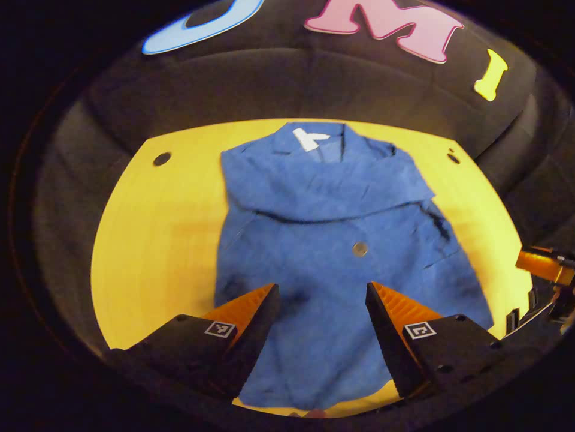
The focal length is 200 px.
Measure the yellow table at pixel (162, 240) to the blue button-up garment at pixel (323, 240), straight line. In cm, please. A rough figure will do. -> approx 28cm
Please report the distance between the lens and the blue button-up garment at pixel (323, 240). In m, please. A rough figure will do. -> Looks like 0.27m.
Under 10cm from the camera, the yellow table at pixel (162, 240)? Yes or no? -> No.
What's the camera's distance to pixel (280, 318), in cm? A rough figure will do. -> Its depth is about 21cm.
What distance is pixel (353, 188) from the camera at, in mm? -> Pixel (353, 188) sits about 317mm away.
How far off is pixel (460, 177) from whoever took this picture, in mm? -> The camera is 399mm from pixel (460, 177).
